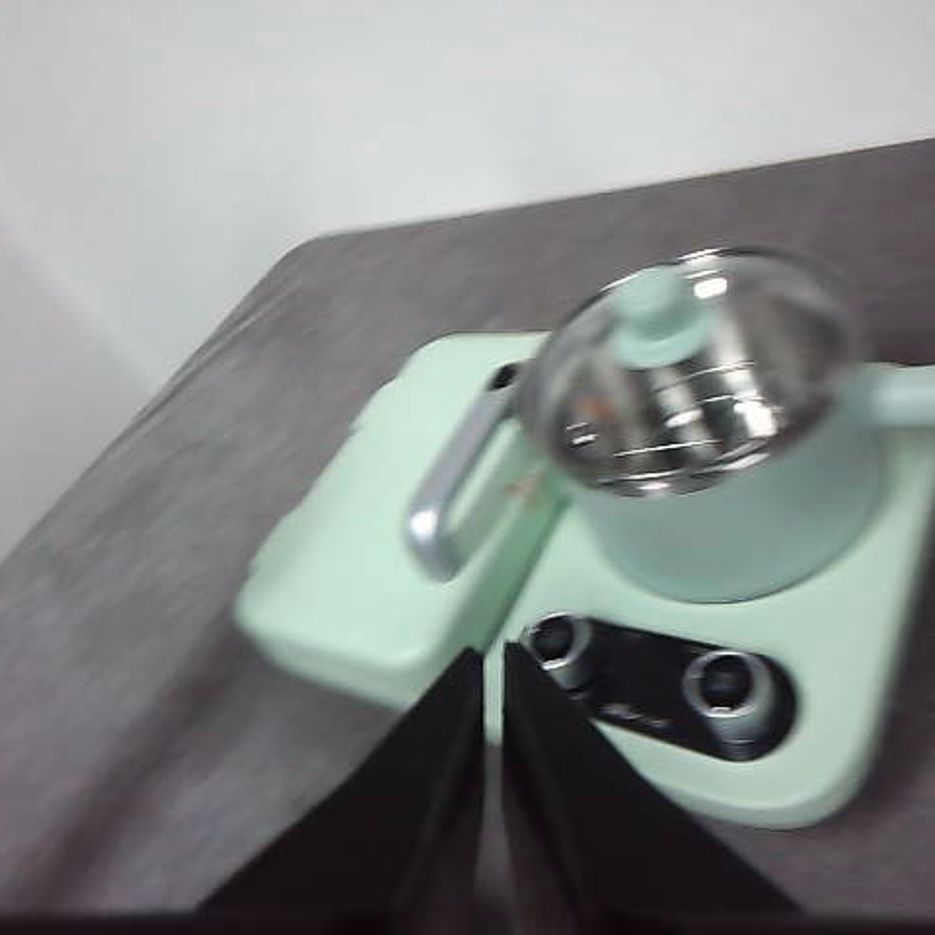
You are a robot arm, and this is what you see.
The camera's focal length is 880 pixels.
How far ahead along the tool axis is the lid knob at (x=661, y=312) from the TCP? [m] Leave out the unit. 0.275
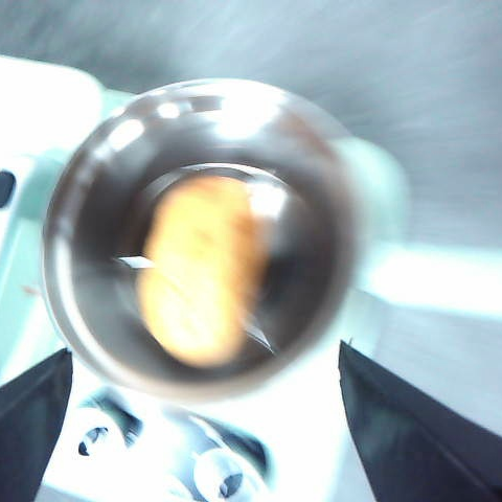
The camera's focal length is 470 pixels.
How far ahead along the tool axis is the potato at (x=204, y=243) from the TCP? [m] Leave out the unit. 0.097
